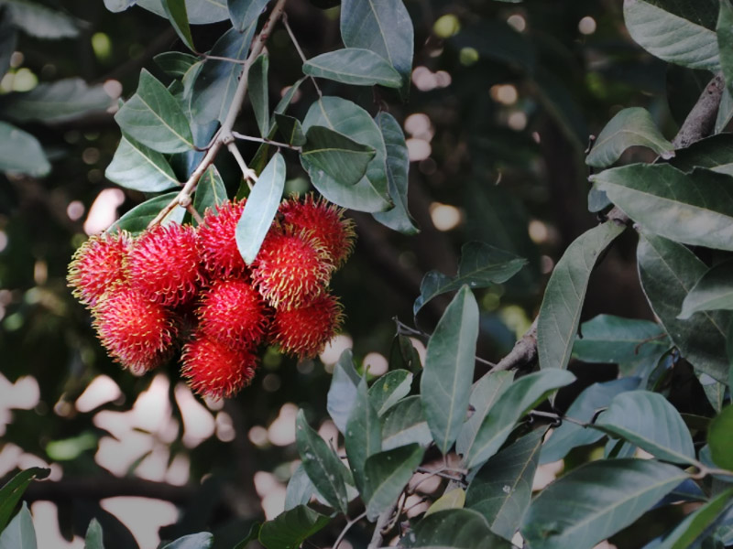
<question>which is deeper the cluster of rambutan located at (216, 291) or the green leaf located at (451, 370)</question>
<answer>The cluster of rambutan is more distant.</answer>
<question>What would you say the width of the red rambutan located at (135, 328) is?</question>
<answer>0.05 m wide.</answer>
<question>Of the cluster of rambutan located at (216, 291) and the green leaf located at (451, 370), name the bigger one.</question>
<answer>Probably the cluster of rambutan.</answer>
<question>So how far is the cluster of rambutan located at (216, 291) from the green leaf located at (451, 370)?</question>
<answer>Close to 0.17 m.</answer>
